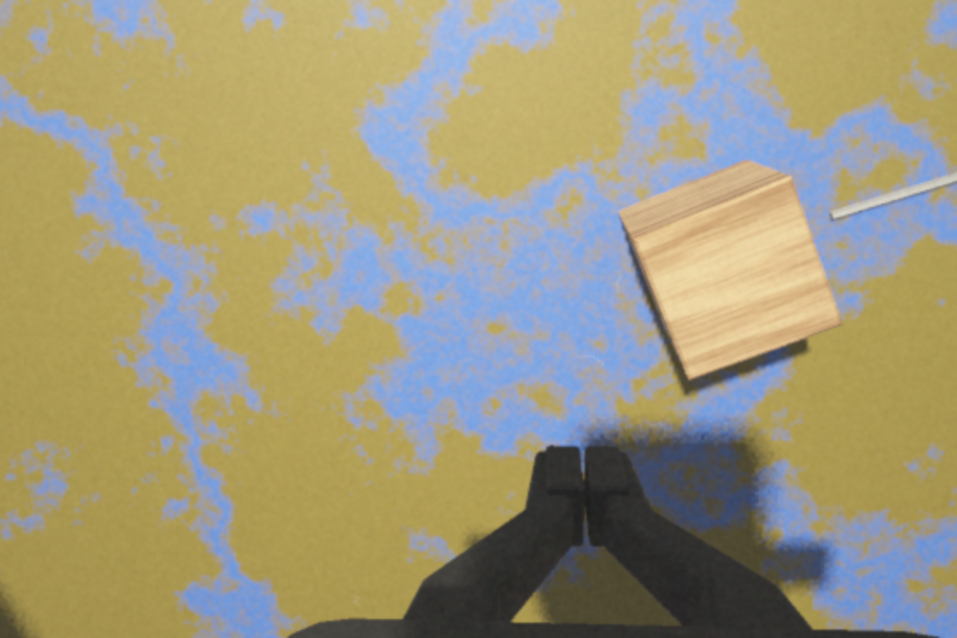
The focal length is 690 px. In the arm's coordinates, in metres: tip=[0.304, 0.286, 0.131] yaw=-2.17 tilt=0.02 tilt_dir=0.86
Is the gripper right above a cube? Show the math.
Cube: at (731, 266)
Spot straight below the gripper: (568, 302)
Gap right in the picture ~ 0.044 m
Gap up in the picture ~ 0.026 m
Picture right, in the arm's axes = (cos(yaw), sin(yaw)) = (cos(-2.17), sin(-2.17)) = (-0.564, -0.826)
Picture up, in the arm's axes = (-sin(yaw), cos(yaw)) = (0.826, -0.564)
Move = gap right * picture right + gap up * picture up = 0.044 * (-0.564, -0.826) + 0.026 * (0.826, -0.564) = (-0.003, -0.051) m
Goal = tip + move = (0.304, 0.286) + (-0.003, -0.051) = (0.301, 0.235) m
Distance to move = sqrt((-0.003)**2 + (-0.051)**2) = 0.051 m
Lined up (within 0.02 m)? 0.051 >= 0.02, so no
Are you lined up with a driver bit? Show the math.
Driver bit: at (916, 188)
Spot straight below the gripper: (568, 302)
Gap right in the picture ~ 0.114 m
Gap up in the picture ~ 0.041 m
Picture right, in the arm's axes = (cos(yaw), sin(yaw)) = (cos(-2.17), sin(-2.17)) = (-0.564, -0.826)
Picture up, in the arm's axes = (-sin(yaw), cos(yaw)) = (0.826, -0.564)
Move = gap right * picture right + gap up * picture up = 0.114 * (-0.564, -0.826) + 0.041 * (0.826, -0.564) = (-0.030, -0.117) m
Goal = tip + move = (0.304, 0.286) + (-0.030, -0.117) = (0.274, 0.169) m
Distance to move = sqrt((-0.030)**2 + (-0.117)**2) = 0.121 m
Lined up (within 0.02 m)? 0.121 >= 0.02, so no
